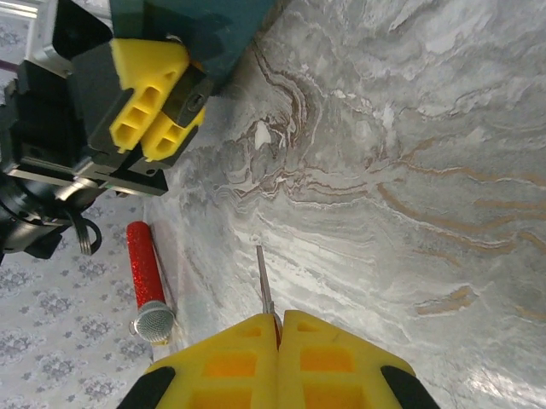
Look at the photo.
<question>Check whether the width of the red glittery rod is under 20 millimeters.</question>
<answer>No</answer>
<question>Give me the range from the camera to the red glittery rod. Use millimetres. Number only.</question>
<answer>480</answer>
